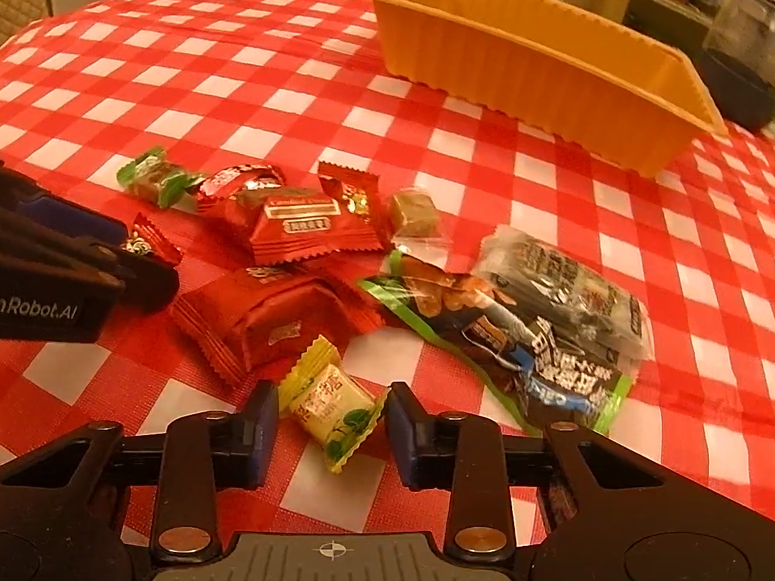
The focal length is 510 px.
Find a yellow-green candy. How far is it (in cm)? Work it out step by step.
Location: (334, 407)
Edges: (291, 369), (364, 440)
Size in the image = √((364 - 291)² + (440 - 369)²) = 102 px
Physical size ≈ 3.4 cm
Depth = focal length × physical size / size in the image = 510 × 3.4 / 102 = 17.0 cm
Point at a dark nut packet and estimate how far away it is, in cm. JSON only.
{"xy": [509, 340], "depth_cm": 17.5}
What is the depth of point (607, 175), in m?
0.299
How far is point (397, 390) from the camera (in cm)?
12.2
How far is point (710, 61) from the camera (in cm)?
43.6
